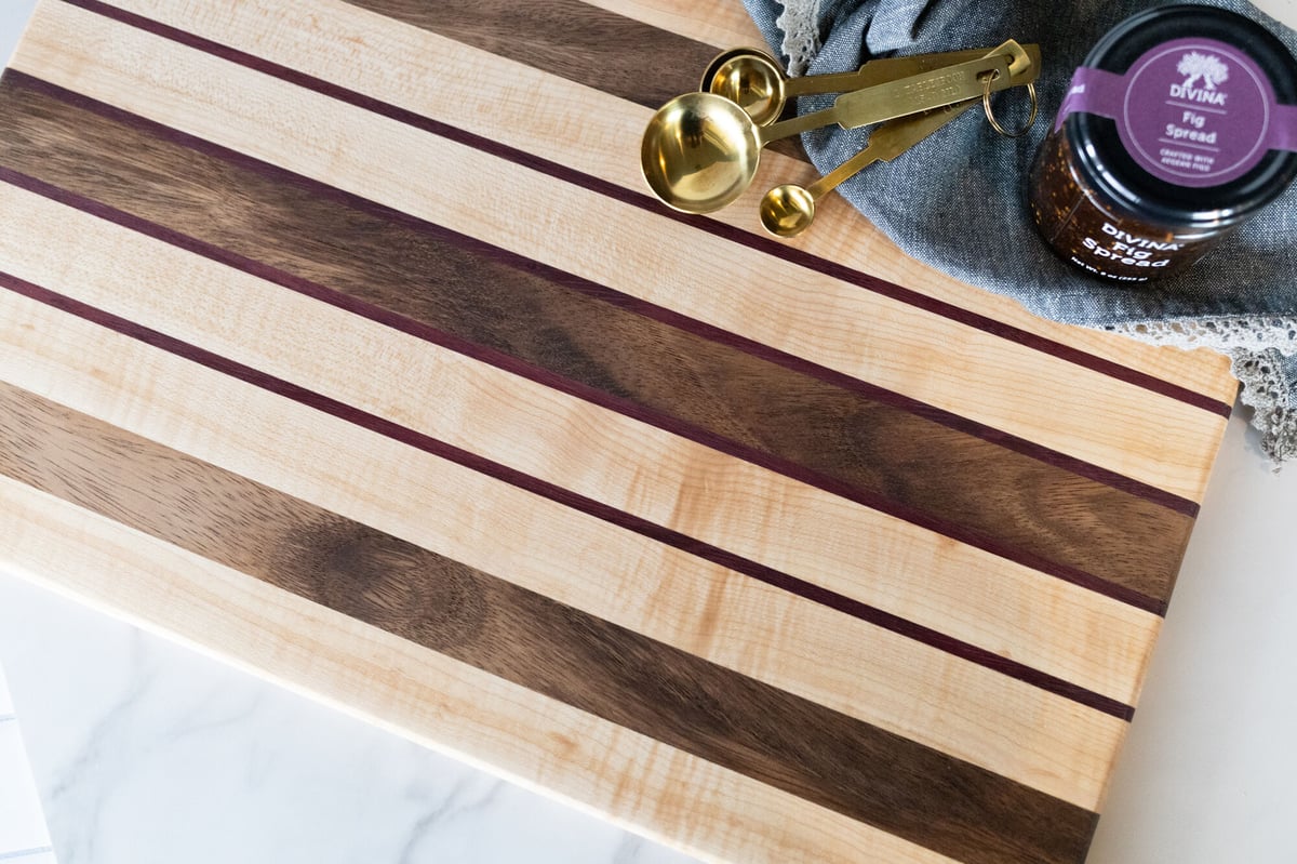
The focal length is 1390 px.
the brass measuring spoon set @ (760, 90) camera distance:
17.8 in
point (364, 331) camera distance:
17.7 in
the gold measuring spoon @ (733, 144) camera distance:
17.3 in
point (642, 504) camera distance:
17.4 in
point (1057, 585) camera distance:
17.3 in
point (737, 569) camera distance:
17.4 in
